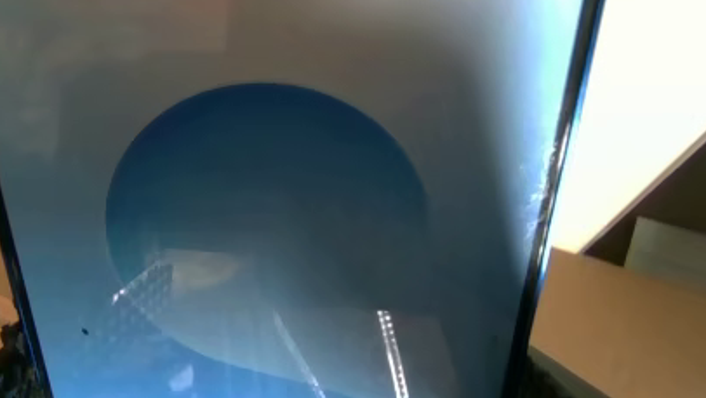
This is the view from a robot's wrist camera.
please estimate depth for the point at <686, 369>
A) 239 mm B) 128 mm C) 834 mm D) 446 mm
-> C
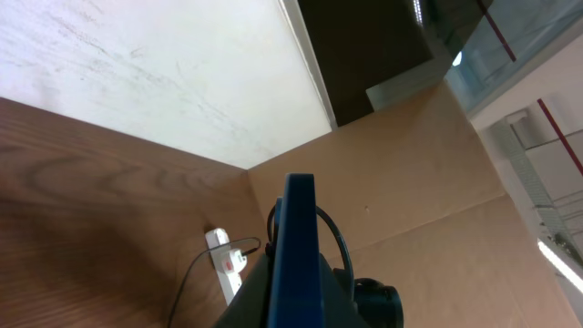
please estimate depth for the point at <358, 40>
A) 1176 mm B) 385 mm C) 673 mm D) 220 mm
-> C
